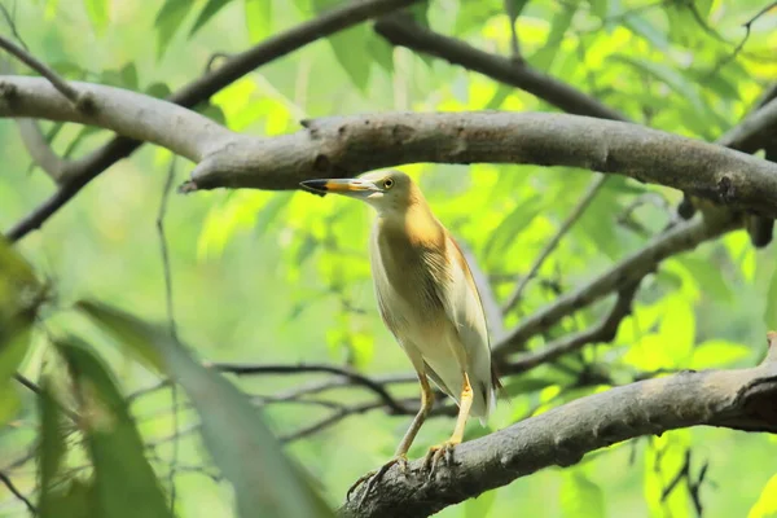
**What's the z-distance of the bird seen at [425, 304] from the camera? Reply in plain English.**
The range from the camera to the bird seen at [425, 304] is 4.6 ft.

**please estimate depth for the diagonal branch seen at [618, 277]
Reply in plain English.**
The diagonal branch seen at [618, 277] lies at roughly 5.5 ft from the camera.

**In this image, is the diagonal branch seen at [618, 277] narrower than 0.12 ft? Yes or no?**
Yes.

